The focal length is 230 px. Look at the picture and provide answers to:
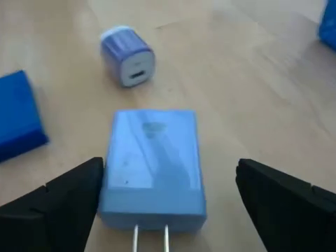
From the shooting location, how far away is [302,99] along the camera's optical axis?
6.50 inches

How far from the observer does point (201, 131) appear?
0.478 feet

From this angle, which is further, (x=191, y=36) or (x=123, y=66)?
(x=191, y=36)

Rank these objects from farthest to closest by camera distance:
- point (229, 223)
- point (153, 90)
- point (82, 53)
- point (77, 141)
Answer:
point (82, 53) → point (153, 90) → point (77, 141) → point (229, 223)

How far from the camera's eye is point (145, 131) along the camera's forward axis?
11.1 cm

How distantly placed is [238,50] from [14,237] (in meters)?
0.20

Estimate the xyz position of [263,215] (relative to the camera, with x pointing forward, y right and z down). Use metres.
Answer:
(0.087, 0.035, 0.034)

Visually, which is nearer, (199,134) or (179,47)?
(199,134)

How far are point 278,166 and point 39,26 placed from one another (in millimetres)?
249

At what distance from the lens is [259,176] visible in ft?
0.29

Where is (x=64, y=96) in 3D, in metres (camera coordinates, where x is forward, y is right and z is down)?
(0.161, -0.077, -0.022)

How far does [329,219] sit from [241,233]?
0.186 ft

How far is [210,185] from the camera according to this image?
0.408ft

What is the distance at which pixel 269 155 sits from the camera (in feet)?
0.45

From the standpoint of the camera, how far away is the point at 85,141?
138mm

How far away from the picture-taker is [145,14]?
23.4 centimetres

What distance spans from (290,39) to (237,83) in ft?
0.27
